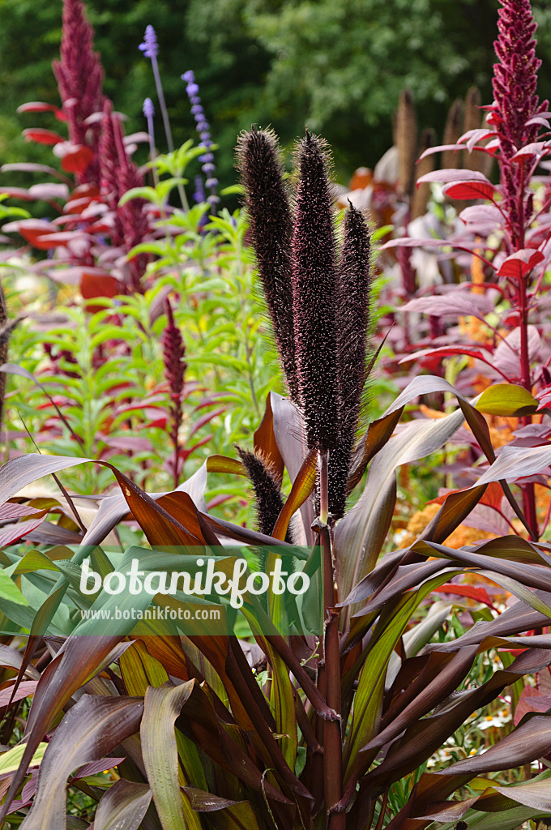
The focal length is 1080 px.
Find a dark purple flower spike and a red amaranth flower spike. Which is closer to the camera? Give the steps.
Dark purple flower spike: pixel (351, 348), depth ≈ 66.9 cm
Red amaranth flower spike: pixel (117, 186), depth ≈ 166.1 cm
Depths: 66.9 < 166.1
Answer: dark purple flower spike
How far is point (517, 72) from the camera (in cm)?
88.6
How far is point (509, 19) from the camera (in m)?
0.884
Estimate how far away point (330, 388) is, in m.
0.632
